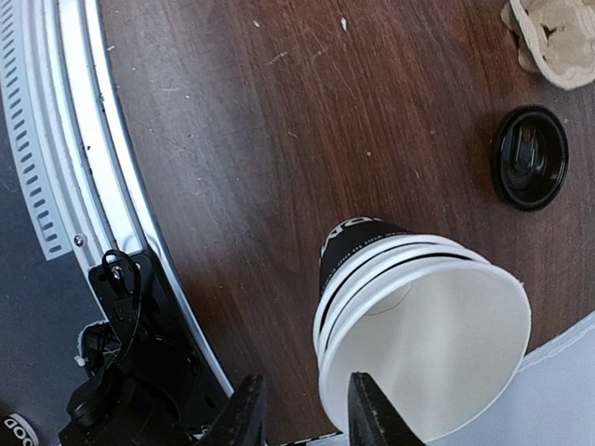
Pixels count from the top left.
Input: distance from the dark wood-grain bench @ (232, 139) to the round glossy black plastic lid @ (530, 156) (inches)? Format: JSON
Output: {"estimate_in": 9.8}
Input: Which sits further from the lens, the spot at (124, 351) or the spot at (444, 312)? Format: JSON
Output: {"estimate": "spot at (124, 351)"}
Input: How far from the camera would you say the round glossy black plastic lid @ (530, 156) is (inches)? Format: JSON
Output: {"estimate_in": 8.7}
Input: Depth estimate for the spot at (424, 391), please. In inches, please. Format: JSON
Output: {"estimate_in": 5.1}
